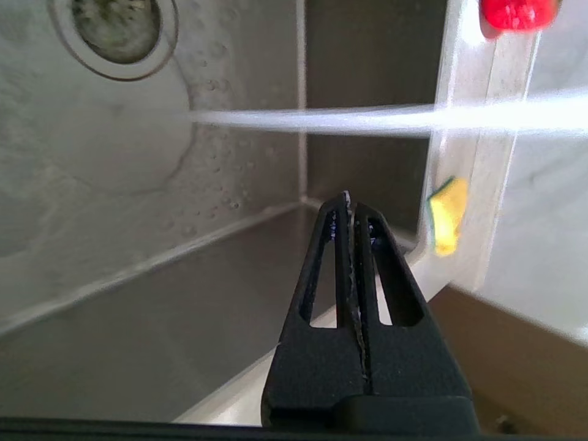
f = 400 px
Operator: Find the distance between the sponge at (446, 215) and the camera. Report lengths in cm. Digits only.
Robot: 50.7
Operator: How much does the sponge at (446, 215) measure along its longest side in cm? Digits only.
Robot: 10.6
